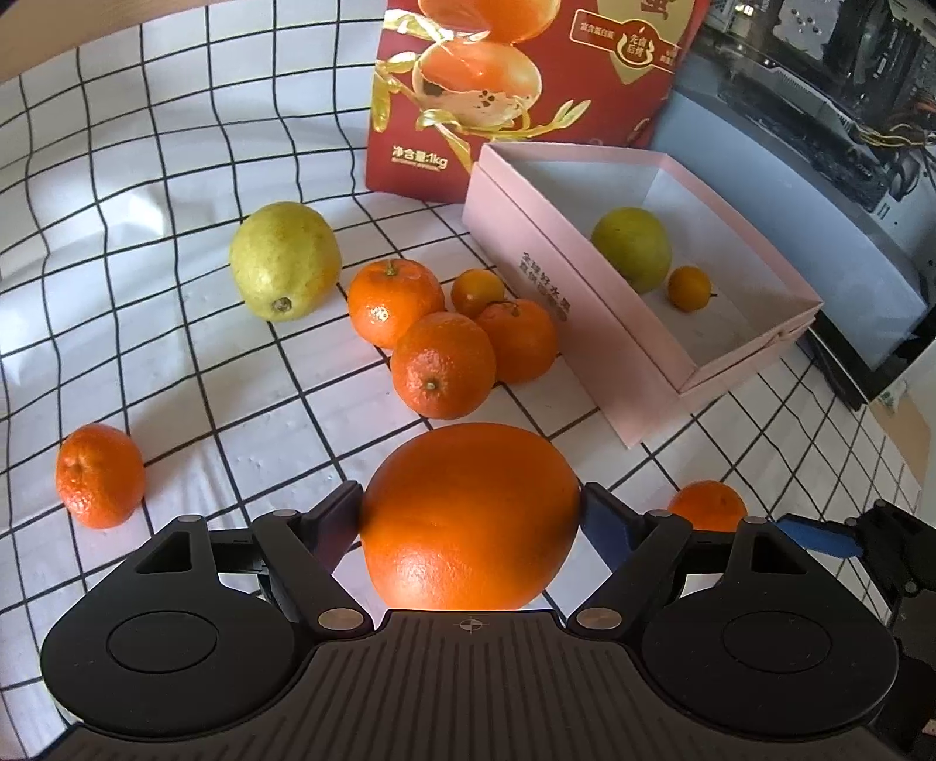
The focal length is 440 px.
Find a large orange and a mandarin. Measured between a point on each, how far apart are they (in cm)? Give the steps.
Large orange: at (469, 516), depth: about 11.1 cm
Mandarin: at (391, 291), depth: about 20.1 cm
Gap across the image: about 8.6 cm
Depth gap = 20.1 - 11.1 = 9.0 cm
Distance = sqrt(gap across the image^2 + depth gap^2) = sqrt(8.6^2 + 9.0^2) = 12.4 cm
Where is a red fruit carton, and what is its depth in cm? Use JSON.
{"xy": [466, 75], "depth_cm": 23.0}
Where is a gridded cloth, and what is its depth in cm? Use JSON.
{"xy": [147, 138], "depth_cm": 18.5}
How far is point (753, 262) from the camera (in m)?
0.28
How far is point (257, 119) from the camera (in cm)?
24.1
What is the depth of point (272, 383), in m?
0.20
